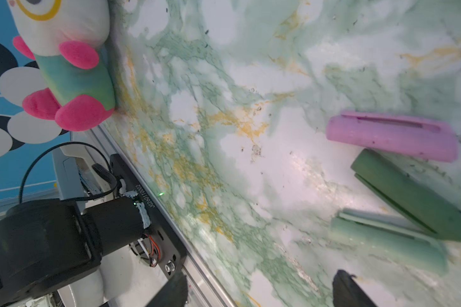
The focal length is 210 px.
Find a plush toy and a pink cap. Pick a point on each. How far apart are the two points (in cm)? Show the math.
Plush toy: at (62, 42), depth ≈ 22.6 cm
Pink cap: at (392, 136), depth ≈ 10.6 cm
Gap in the image plane ≈ 29.4 cm
Depth gap = 22.6 − 10.6 = 12.0 cm
Distance = √(gap in the image plane² + depth gap²) = √(29.4² + 12.0²) = 31.8 cm
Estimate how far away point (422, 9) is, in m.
0.10
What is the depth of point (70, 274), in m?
0.22
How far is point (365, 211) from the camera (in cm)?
13.1
